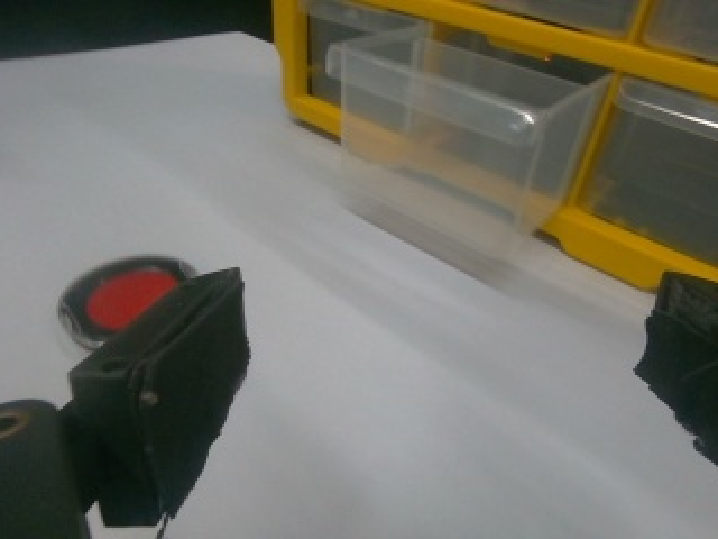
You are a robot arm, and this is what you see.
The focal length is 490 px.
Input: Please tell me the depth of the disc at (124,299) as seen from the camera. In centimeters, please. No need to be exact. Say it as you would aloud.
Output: twenty-three centimetres
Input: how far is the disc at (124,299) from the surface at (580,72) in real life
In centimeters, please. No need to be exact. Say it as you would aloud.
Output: twenty-six centimetres
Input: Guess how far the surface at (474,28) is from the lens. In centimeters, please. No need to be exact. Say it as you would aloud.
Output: twenty-eight centimetres
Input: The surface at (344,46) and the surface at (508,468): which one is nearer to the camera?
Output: the surface at (508,468)
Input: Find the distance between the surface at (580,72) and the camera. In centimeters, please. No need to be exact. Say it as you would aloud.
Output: twenty-six centimetres
